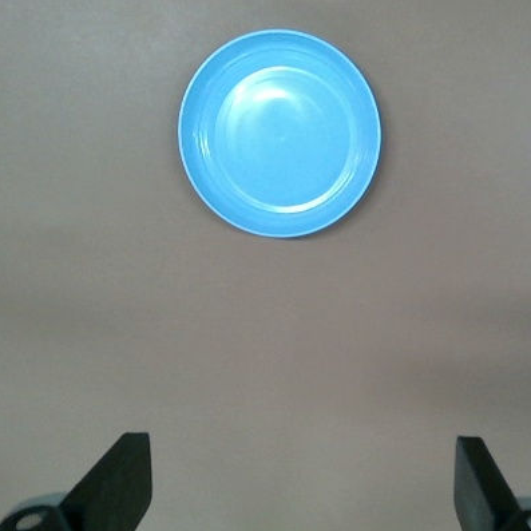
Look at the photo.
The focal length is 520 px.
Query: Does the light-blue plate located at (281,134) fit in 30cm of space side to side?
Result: yep
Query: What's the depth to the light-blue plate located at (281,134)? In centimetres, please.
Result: Approximately 52.3cm.
